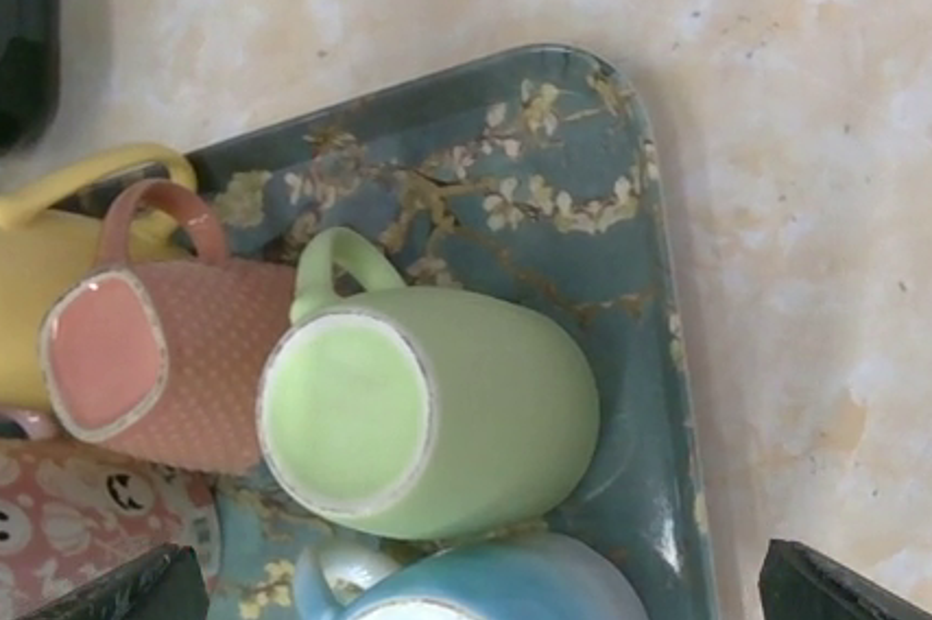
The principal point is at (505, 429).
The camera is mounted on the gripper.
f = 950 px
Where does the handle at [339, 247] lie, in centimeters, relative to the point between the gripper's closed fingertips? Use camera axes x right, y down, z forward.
[-4.9, -7.9, 15.5]

